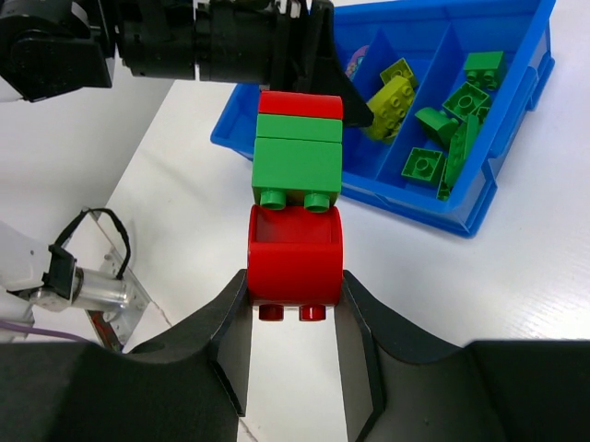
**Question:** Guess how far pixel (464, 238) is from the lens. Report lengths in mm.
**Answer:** 335 mm

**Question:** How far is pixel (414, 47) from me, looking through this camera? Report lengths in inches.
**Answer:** 15.9 in

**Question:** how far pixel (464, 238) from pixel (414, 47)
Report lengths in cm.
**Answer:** 22.6 cm

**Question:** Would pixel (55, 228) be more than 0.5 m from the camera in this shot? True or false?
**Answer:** true

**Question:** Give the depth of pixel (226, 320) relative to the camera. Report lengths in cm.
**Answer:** 9.1 cm

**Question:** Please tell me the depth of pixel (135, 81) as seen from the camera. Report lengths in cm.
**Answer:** 84.1 cm

